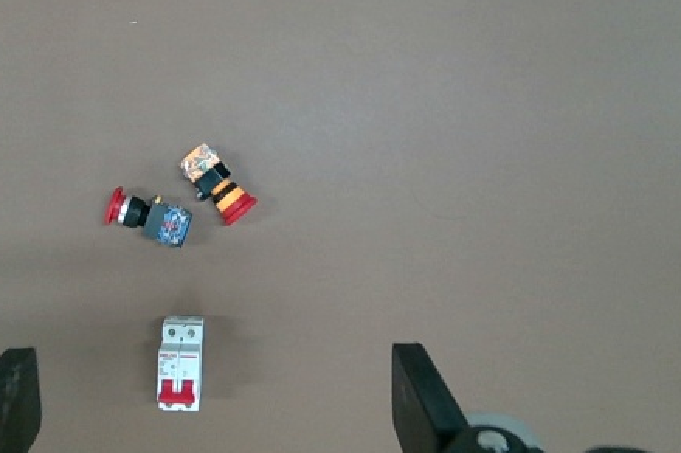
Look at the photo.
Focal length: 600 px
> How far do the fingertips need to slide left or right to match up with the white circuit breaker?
My estimate is 5.0cm left.
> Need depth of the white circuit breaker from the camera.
Maybe 52.1cm.
